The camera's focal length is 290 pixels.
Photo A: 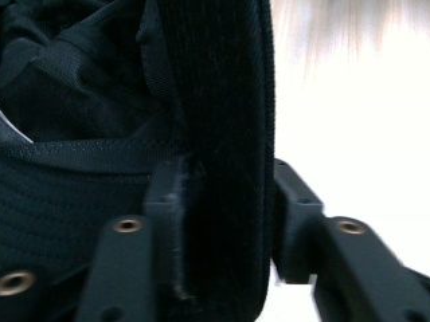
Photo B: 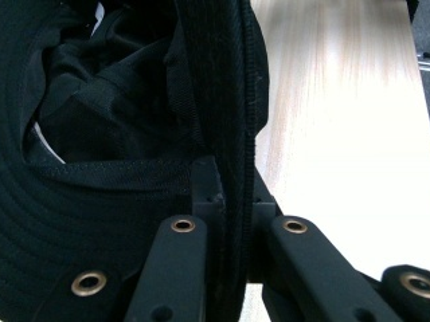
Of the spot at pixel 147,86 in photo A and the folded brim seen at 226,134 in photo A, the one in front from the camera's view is the folded brim seen at 226,134 in photo A.
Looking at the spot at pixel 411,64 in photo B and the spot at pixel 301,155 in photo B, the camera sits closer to the spot at pixel 301,155 in photo B.
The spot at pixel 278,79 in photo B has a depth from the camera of 23.2cm.
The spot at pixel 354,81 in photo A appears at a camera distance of 19.1cm.
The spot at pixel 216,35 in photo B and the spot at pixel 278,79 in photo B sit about 15.8cm from each other.
